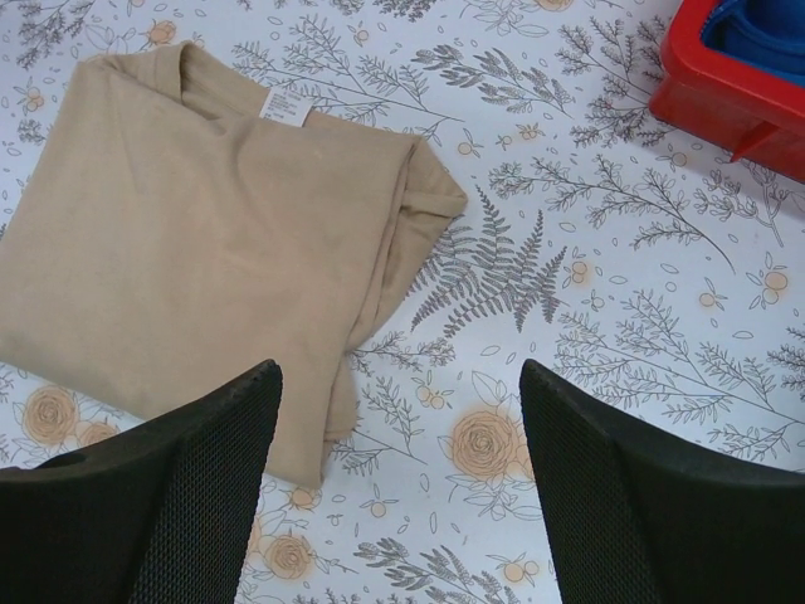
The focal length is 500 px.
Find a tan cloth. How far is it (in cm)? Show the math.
Pixel: (194, 239)
Edges: (34, 174), (383, 322)
Size in pixels = √((383 − 34)² + (322 − 174)²) = 379 px
Actual size ≈ 23.9 cm
Depth = focal length × actual size / size in pixels = 500 × 23.9 / 379 = 31.5 cm
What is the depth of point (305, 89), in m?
0.335
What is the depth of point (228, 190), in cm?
29.4
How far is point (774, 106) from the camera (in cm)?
23.0
